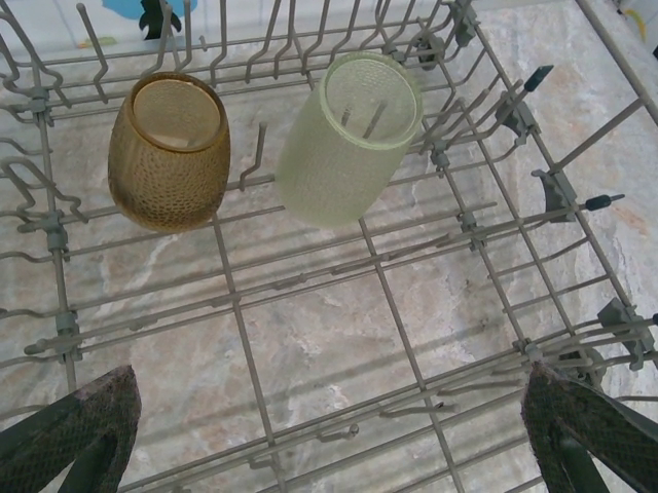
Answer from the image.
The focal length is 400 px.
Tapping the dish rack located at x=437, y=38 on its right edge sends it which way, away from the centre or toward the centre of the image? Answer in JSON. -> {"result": "toward the centre"}
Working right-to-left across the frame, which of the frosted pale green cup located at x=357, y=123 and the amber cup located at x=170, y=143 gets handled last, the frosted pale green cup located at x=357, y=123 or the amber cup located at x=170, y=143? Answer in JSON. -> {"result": "the amber cup"}
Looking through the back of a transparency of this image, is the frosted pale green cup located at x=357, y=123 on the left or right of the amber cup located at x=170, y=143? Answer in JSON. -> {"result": "left"}
